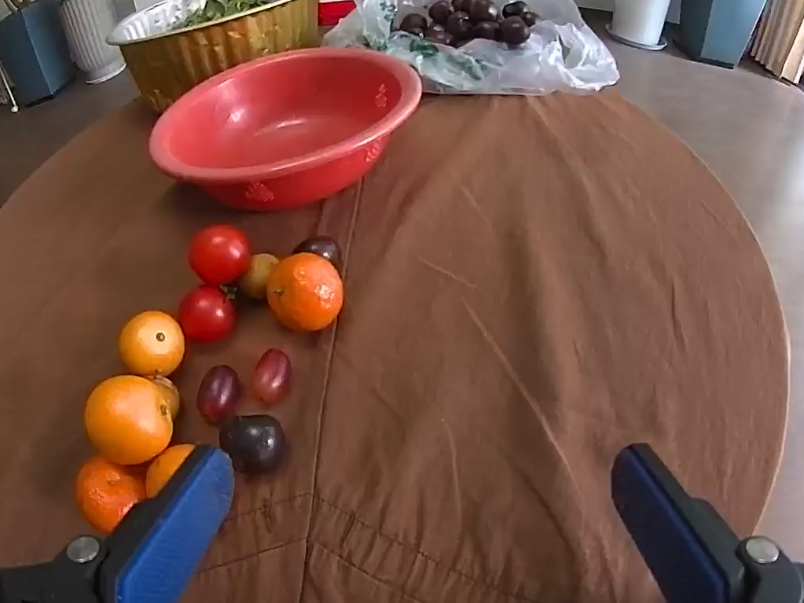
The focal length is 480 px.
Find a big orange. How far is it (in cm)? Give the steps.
Position in the image: (302, 288)
Endpoints: (304, 252), (304, 330)
Span in pixels = 330 − 252 = 78 px
Real span ≈ 3.8 cm
Depth = focal length × real span / span in pixels = 480 × 3.8 / 78 = 23.4 cm
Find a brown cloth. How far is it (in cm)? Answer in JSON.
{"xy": [434, 596], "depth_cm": 16.5}
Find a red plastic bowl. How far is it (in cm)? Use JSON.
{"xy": [281, 131], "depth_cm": 36.8}
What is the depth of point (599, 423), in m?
0.211
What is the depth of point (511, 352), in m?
0.237
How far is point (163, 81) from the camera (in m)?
0.380
